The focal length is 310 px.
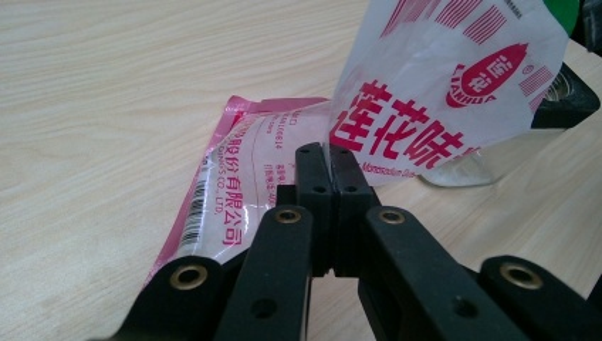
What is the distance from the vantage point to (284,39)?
289 mm

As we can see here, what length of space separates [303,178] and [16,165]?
17.2 cm

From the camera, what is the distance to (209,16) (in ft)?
0.931

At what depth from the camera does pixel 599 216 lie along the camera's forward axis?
24.0 centimetres

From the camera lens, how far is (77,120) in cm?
19.0

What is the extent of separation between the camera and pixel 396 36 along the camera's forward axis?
0.093m

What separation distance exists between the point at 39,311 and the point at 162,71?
0.548 ft

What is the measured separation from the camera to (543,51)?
0.099 meters

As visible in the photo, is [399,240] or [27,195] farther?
[27,195]

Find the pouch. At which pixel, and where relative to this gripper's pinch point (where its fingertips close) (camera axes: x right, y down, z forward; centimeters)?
[433,85], offset (3.5, -3.6, -1.1)

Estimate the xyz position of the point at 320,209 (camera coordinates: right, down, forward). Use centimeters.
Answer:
(0.5, 1.0, 8.2)

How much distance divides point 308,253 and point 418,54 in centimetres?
7.3

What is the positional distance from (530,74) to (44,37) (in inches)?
11.78

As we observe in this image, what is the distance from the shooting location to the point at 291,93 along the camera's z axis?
246 mm

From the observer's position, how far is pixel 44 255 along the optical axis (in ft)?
0.470

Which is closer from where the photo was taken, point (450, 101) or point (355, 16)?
point (450, 101)

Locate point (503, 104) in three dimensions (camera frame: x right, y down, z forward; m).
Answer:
(0.075, -0.025, 0.113)

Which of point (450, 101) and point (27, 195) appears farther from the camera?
point (27, 195)
